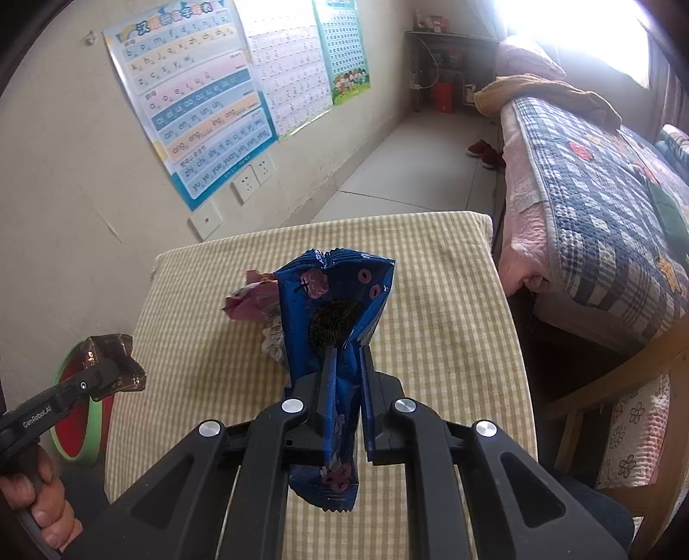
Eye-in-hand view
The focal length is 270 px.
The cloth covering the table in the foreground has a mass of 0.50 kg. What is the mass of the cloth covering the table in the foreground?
The cloth has a mass of 0.50 kg.

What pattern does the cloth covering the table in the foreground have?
The cloth has a small checked pattern.

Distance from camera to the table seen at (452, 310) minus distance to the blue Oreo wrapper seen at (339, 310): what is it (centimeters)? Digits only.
14.4

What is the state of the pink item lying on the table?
Crumpled

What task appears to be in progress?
Clearing rubbish off the table

